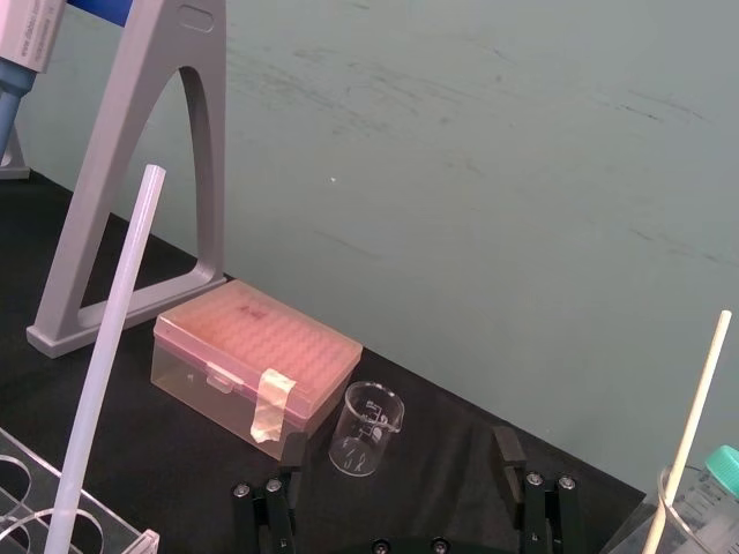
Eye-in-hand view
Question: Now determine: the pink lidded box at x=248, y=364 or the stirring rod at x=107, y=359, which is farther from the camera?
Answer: pink lidded box

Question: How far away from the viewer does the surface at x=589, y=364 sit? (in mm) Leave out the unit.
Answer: 631

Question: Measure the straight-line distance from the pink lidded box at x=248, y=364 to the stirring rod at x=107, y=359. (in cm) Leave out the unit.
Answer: 12.9

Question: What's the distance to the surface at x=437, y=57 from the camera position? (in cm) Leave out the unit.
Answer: 58.4

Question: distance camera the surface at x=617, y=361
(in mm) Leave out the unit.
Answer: 617

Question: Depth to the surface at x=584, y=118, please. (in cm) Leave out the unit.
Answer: 54.6

